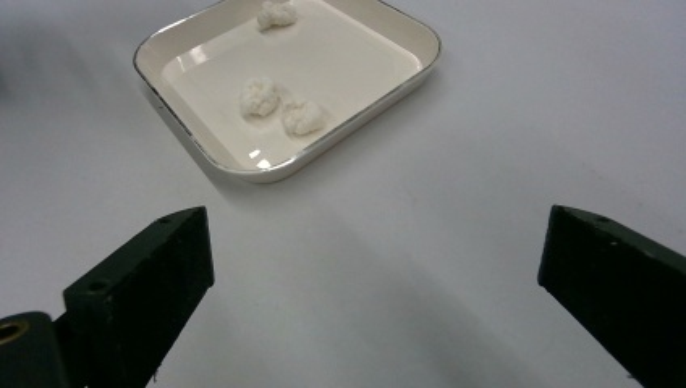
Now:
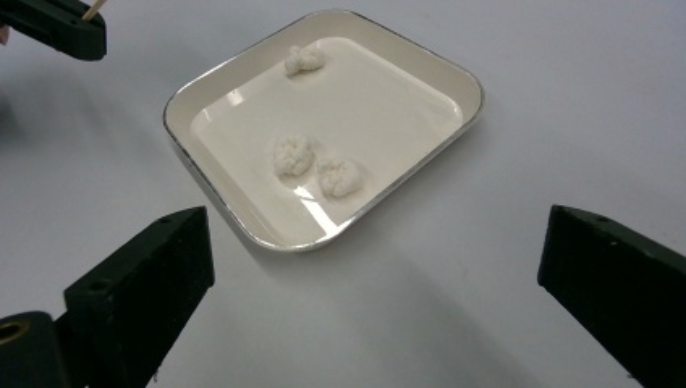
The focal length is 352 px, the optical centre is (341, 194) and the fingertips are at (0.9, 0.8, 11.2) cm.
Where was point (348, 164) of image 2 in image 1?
[311, 103]
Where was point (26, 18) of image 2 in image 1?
out of view
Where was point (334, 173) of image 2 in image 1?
[296, 112]
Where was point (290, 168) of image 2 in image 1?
[256, 108]
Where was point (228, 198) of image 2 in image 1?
[194, 131]
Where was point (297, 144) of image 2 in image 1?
[263, 86]
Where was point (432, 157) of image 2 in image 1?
[389, 98]
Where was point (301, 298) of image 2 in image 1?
[259, 222]
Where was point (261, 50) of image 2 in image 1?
[235, 3]
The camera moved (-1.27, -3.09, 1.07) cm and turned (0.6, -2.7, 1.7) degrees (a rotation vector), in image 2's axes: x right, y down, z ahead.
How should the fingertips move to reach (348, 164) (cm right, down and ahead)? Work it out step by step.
Match in image 1: (311, 103)
Lens distortion: small
With the camera's turn undone = (311, 103) rotated by (-0.6, 2.7, -1.7) degrees = (325, 108)
Parallax in y = 108 - 164 = -56 px
Pixels from centre = 108 - 194 = -86 px
Depth = (focal length × move down - pixels from centre × move ahead) / parallax = (352 × (-3.09) - (-86) × 1.07) / (-56) = (-1087.68 - (-92.02)) / (-56) = -995.66 / (-56) = 17.8 cm
Right of the camera = (x - centre x) × depth / focal length = (348 - 341) × 17.8 / 352 = 0.4 cm
Down from the camera = (y - centre y) × depth / focal length = (164 - 194) × 17.8 / 352 = -1.5 cm
Offset = (right, down, depth) - fingertips = (0.4, -1.5, 17.8) - (0.9, 0.8, 11.2) = (-0.5, -2.3, 6.6) cm
Between the fingers? no
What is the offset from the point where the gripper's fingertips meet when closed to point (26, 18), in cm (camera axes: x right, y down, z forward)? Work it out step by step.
Match in image 1: out of view, so can't triangulate
Estimated depth ≈ 17.0 cm
Right of the camera = (x - centre x) × depth / focal length = (26 - 341) × 17.0 / 352 = -15.2 cm
Down from the camera = (y - centre y) × depth / focal length = (18 - 194) × 17.0 / 352 = -8.5 cm
Offset = (right, down, depth) - fingertips = (-15.2, -8.5, 17.0) - (0.9, 0.8, 11.2) = (-16.1, -9.3, 5.8) cm
Between the fingers? no
